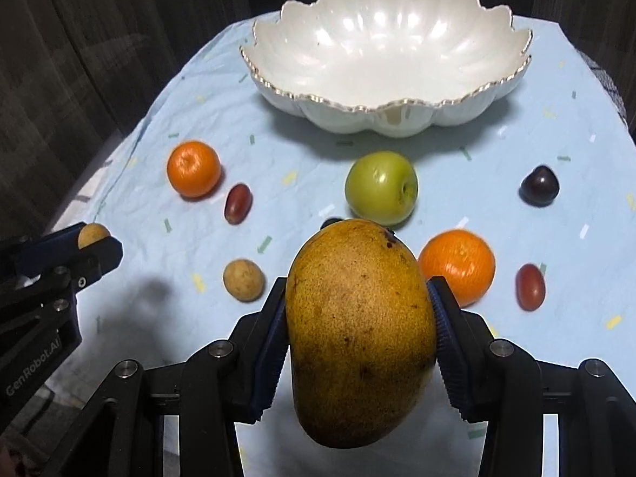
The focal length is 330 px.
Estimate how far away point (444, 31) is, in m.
0.36
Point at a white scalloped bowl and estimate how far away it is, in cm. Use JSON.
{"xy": [395, 63], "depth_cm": 34.8}
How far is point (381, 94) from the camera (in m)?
0.31
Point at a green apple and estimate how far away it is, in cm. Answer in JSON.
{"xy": [380, 182], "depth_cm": 20.1}
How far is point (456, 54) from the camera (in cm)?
34.5
